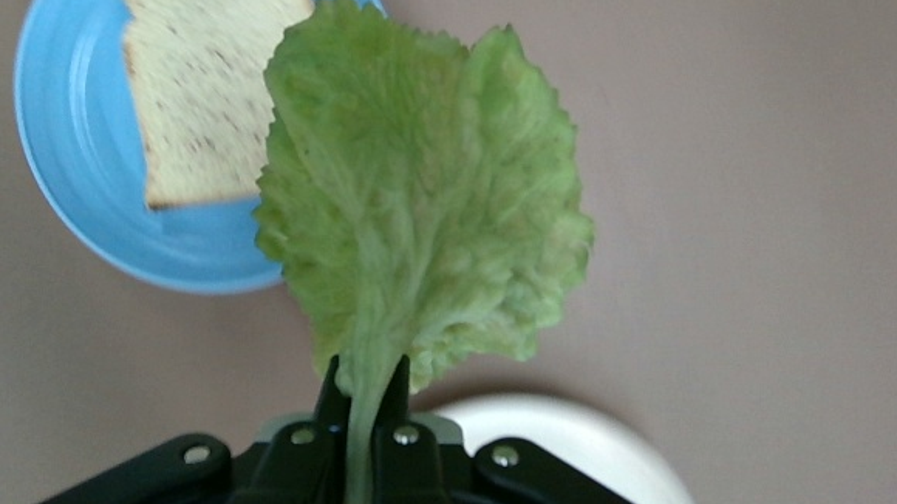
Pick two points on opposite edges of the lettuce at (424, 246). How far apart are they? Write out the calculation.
Physical size ≈ 8.0 cm
Edges: (289, 286), (579, 201)
Apparent size = √((579 - 289)² + (286 - 201)²) = 302 px
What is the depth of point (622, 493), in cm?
30.6
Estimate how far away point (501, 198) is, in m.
0.150
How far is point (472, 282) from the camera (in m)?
0.144
